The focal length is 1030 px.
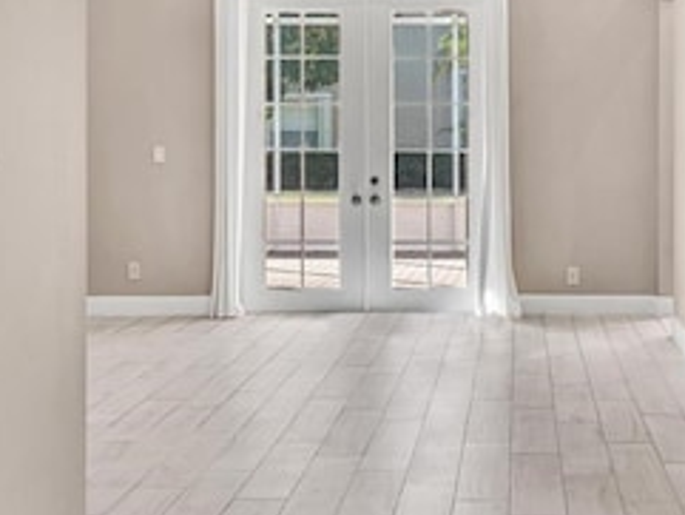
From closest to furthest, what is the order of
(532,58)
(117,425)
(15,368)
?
(15,368), (117,425), (532,58)

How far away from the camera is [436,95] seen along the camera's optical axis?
7546mm

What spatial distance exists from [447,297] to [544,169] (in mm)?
1186

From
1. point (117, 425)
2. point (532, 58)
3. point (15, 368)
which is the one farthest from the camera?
point (532, 58)

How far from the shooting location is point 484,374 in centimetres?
560

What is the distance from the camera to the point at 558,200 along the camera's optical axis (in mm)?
7376

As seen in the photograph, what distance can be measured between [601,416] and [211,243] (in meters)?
3.98

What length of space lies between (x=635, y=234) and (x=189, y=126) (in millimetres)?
3392

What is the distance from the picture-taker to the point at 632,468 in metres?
3.88

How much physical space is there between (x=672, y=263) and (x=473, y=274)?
1.45 metres

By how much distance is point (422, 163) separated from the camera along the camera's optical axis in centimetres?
762

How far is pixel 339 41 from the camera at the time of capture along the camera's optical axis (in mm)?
7632

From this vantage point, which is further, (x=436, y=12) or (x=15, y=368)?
(x=436, y=12)

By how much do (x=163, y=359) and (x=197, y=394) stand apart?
3.18 feet

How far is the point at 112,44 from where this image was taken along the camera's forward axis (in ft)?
26.0

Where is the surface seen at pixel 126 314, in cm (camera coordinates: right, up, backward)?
(-154, -39, -804)

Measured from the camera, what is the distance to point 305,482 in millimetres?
3938

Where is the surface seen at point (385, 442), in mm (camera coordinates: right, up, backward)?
(195, -763, -4404)

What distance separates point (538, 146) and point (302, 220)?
184 cm

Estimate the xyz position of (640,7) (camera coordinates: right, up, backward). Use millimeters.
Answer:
(2161, 1817, -7129)

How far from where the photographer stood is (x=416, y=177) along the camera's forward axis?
25.1ft

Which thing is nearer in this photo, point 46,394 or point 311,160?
point 46,394

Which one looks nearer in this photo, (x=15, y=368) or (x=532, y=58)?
(x=15, y=368)
